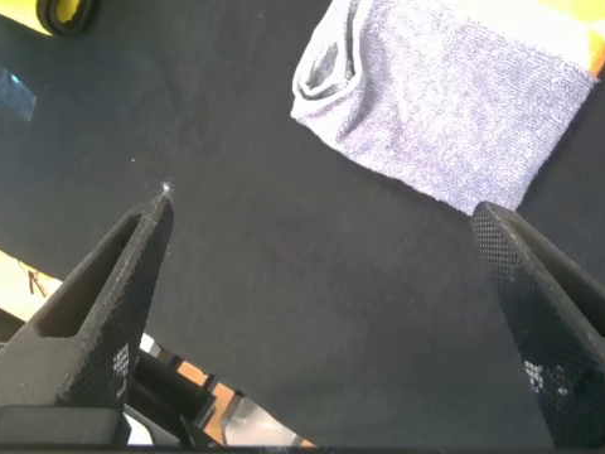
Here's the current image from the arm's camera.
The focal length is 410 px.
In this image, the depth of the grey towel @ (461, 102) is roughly 246 millimetres.
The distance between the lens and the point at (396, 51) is 249 millimetres.
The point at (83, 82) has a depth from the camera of 340 millimetres.
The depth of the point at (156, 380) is 473 millimetres.
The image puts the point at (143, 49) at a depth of 325 millimetres.
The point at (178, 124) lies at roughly 330 millimetres from the camera.
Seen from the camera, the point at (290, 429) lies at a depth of 367 millimetres.
